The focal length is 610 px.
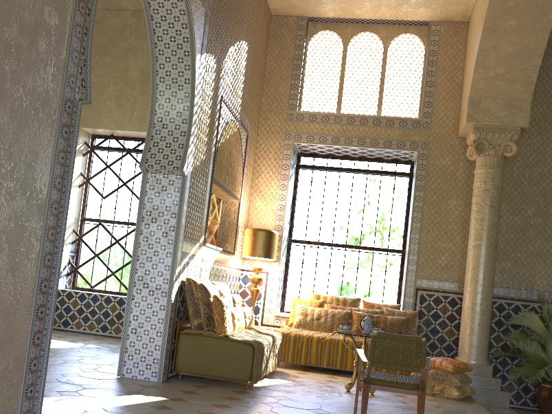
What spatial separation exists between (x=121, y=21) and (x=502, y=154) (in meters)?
9.50

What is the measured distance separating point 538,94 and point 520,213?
2.65 metres

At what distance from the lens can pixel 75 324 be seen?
14311 mm

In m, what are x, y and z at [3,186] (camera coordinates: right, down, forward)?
(-2.13, -0.16, 4.72)

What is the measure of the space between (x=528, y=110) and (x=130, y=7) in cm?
945

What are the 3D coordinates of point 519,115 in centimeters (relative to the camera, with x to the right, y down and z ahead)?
(488, -183, 1245)

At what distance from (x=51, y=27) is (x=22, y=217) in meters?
1.64

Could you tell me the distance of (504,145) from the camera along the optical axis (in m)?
12.5

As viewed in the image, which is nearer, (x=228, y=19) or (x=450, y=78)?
(x=228, y=19)

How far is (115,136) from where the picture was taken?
50.9ft

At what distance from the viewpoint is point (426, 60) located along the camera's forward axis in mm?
14064

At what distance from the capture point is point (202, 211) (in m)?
10.3

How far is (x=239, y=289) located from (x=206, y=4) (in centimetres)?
654

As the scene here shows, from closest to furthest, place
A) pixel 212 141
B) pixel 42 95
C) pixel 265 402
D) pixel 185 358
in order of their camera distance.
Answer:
pixel 42 95 → pixel 265 402 → pixel 185 358 → pixel 212 141

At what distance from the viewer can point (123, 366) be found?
29.1ft

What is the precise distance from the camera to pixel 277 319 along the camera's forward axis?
13.6 meters

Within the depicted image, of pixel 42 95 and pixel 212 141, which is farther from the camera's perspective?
pixel 212 141

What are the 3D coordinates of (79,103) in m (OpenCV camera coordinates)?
(-1.86, -0.97, 5.78)

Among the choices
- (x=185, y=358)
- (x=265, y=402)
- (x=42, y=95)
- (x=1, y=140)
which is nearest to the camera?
(x=1, y=140)

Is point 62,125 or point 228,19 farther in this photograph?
point 228,19

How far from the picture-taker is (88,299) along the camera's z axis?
14.3 meters

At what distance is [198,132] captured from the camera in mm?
9698

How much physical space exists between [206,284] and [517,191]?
7.35 meters
